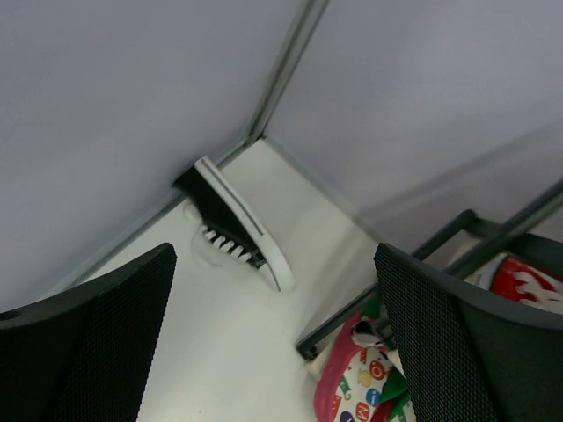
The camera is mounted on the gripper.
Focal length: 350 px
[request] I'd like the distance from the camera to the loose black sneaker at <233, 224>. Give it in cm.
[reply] 51.6 cm
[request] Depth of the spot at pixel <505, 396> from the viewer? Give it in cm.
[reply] 7.0 cm
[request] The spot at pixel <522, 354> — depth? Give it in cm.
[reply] 6.4 cm
